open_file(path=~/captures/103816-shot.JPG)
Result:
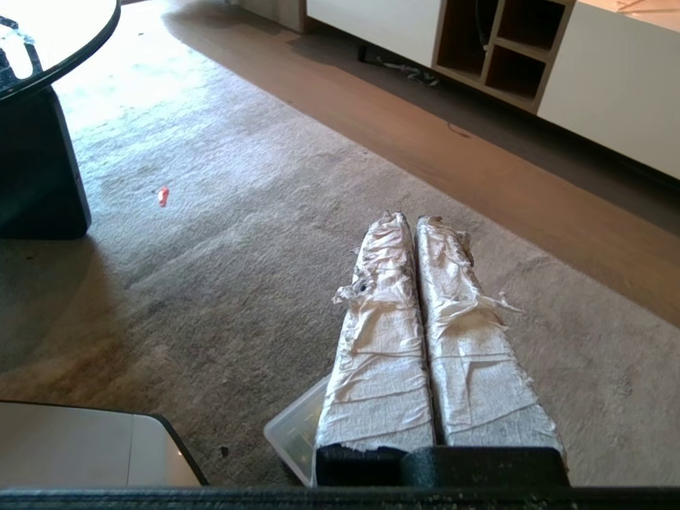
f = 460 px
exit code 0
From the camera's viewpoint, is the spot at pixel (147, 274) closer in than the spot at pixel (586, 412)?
Nope.

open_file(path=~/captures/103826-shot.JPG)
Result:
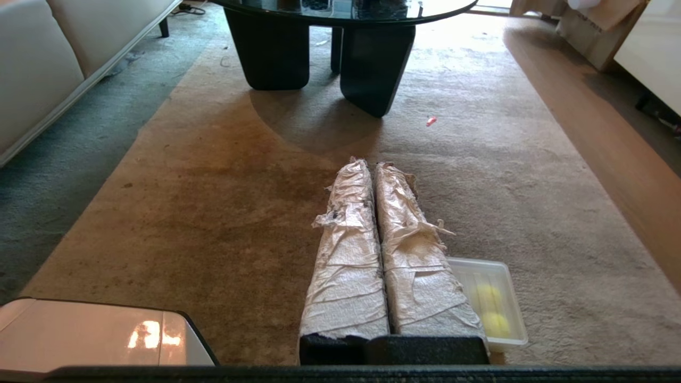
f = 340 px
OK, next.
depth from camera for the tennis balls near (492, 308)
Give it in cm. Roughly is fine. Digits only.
70

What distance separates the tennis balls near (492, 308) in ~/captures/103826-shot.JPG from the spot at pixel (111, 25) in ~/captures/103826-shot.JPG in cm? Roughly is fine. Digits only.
135

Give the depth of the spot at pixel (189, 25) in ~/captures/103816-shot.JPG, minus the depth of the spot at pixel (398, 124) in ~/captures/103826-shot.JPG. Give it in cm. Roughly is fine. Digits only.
58

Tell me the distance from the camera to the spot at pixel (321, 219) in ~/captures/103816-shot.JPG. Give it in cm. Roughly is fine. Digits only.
105

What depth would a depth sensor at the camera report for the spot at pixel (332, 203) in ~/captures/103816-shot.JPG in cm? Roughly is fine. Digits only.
109

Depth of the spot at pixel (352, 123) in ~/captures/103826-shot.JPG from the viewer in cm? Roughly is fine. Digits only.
120

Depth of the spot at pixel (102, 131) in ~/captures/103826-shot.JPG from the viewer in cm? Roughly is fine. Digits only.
110

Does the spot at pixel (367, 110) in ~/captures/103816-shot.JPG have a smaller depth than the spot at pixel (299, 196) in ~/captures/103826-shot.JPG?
Nope.

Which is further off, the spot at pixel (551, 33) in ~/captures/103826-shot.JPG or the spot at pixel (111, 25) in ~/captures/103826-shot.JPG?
spot at pixel (551, 33) in ~/captures/103826-shot.JPG

